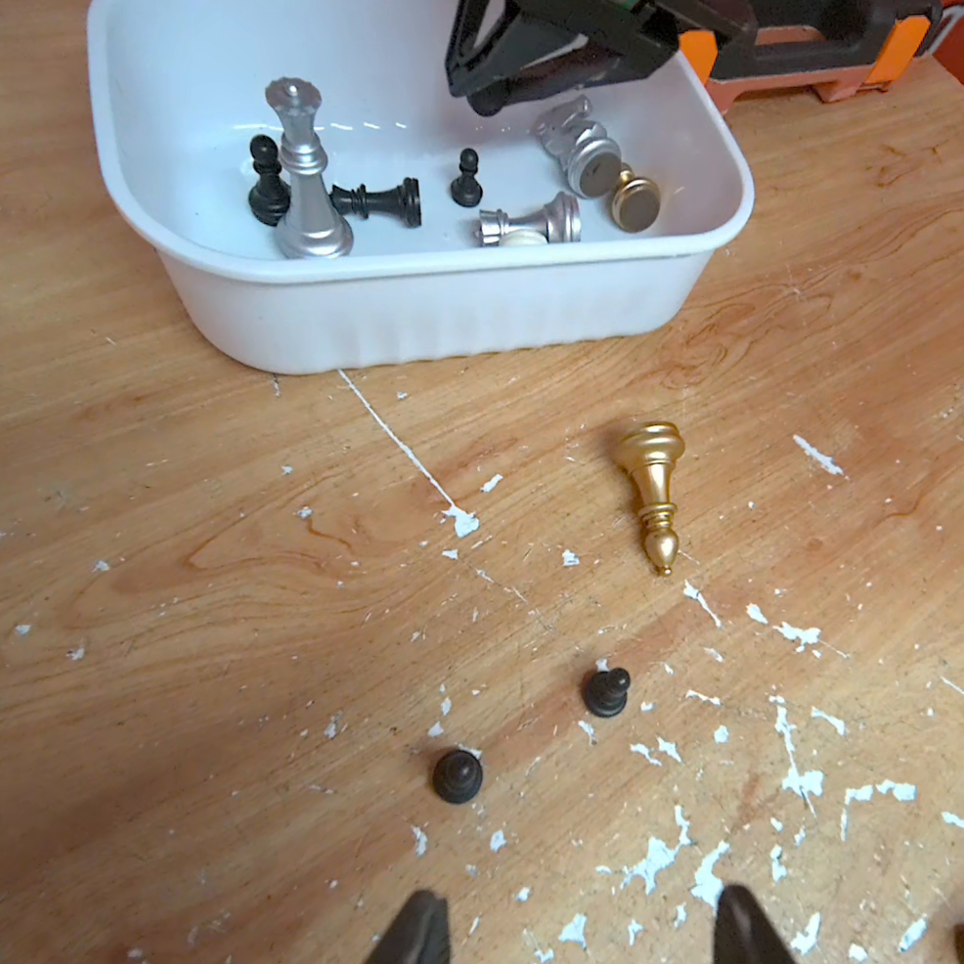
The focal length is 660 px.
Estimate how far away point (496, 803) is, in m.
0.216
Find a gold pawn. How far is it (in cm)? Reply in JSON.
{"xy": [655, 446], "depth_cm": 26.5}
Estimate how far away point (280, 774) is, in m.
0.204
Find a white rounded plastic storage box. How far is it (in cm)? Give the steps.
Pixel: (192, 42)
Endpoints: (103, 176), (750, 176)
Span in the image = 750 − 103 = 647 px
Real span ≈ 24.1 cm
Depth = focal length × real span / span in the image = 660 × 24.1 / 647 = 24.6 cm
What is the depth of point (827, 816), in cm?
24.1
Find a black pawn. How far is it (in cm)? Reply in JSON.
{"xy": [270, 197], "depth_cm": 28.6}
